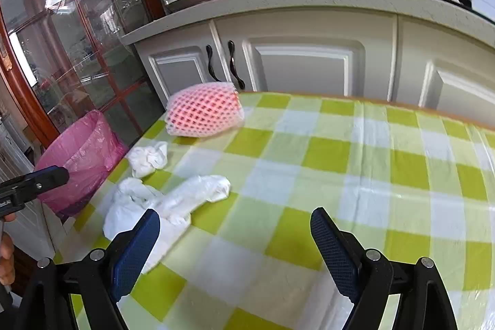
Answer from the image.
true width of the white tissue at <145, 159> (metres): 0.04
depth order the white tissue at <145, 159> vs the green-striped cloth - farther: white tissue
